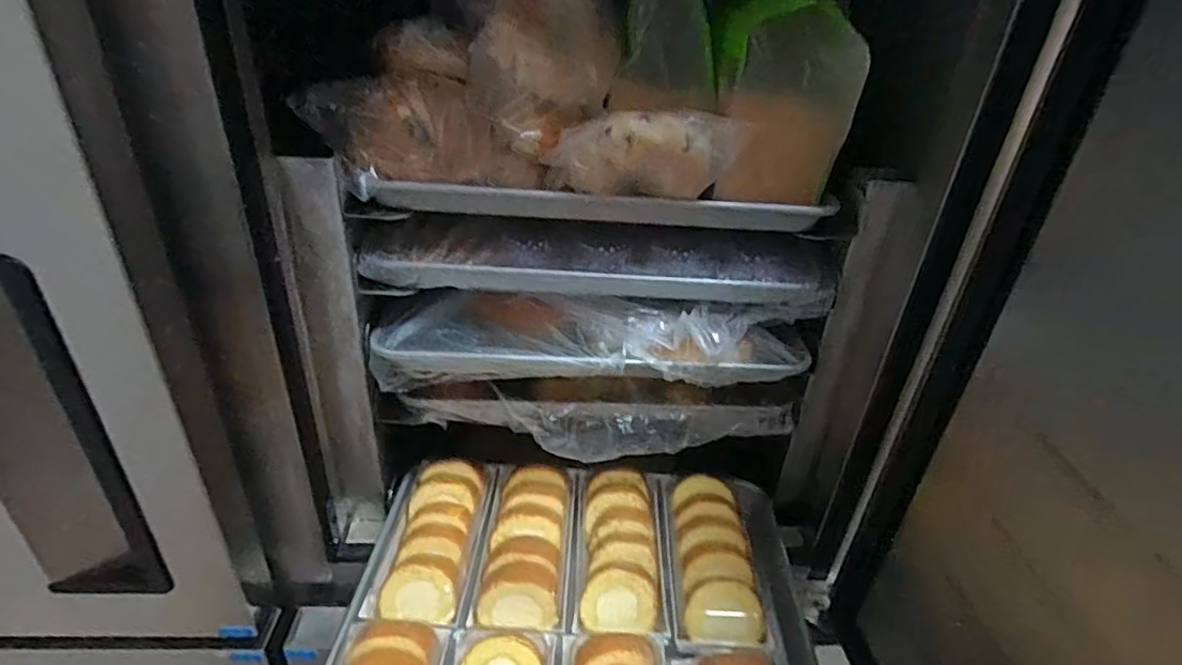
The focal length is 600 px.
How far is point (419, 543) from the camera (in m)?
0.563
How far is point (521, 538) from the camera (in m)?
0.560
